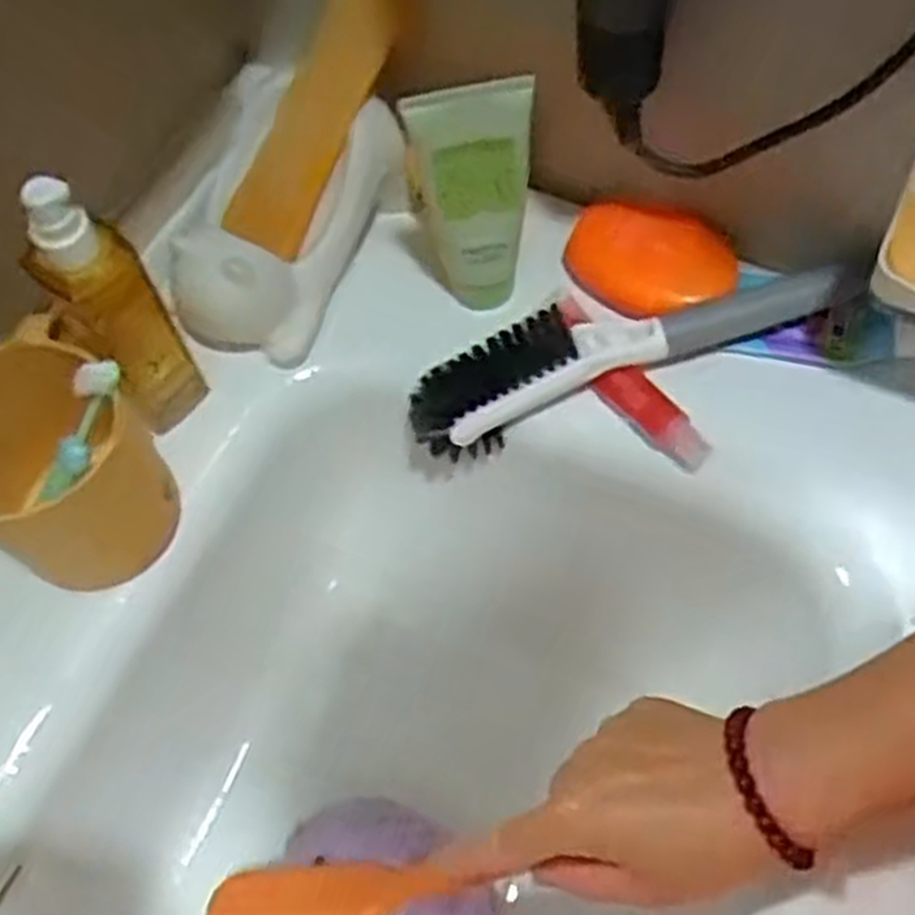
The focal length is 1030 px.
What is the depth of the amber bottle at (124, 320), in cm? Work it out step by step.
Edges: (29, 177), (167, 432)
Actual span ≈ 13.5 cm
Apparent span = √((167 − 29)² + (432 − 177)²) = 290 px
Distance from the camera = focal length × actual span ÷ apparent span = 1030 × 13.5 ÷ 290 = 47.9 cm
